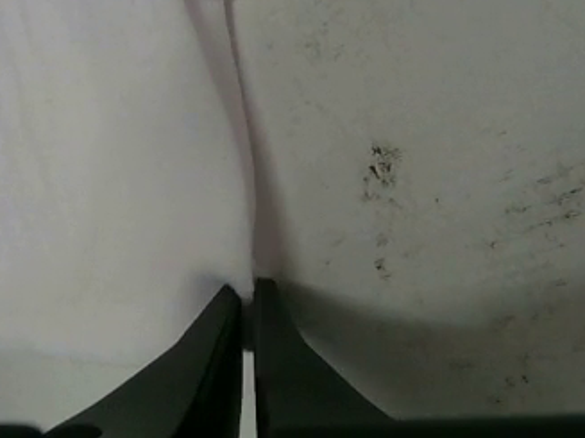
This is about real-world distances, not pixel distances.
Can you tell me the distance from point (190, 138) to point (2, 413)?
0.192 metres

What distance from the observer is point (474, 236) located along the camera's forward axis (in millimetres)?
113

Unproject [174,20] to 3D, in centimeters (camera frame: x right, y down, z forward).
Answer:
(-2.5, -4.2, 14.8)

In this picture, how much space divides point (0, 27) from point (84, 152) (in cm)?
5.3

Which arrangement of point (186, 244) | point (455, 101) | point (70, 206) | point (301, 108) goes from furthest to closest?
point (70, 206)
point (186, 244)
point (301, 108)
point (455, 101)

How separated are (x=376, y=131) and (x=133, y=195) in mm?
74

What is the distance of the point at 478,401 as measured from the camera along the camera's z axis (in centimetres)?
12.0

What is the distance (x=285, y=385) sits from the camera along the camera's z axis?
0.299 feet

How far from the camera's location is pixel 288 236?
143 millimetres

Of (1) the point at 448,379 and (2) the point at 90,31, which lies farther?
(2) the point at 90,31

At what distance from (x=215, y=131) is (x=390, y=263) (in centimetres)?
4.7

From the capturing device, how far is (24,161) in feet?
0.692

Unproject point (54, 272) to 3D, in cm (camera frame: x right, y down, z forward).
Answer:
(-7.3, 1.6, 21.3)

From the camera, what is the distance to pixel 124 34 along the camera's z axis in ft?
0.526

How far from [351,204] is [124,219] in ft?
0.235

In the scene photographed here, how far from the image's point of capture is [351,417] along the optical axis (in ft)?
0.264

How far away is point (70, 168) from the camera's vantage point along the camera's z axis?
19.1cm

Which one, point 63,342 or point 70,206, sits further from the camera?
point 63,342

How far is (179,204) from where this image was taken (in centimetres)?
16.0

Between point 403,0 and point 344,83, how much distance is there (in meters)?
0.018

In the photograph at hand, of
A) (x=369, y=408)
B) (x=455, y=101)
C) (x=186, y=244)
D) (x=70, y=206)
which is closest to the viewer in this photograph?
(x=369, y=408)

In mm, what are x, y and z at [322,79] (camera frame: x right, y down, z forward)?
(5, -25, 127)

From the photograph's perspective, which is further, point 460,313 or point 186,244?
point 186,244
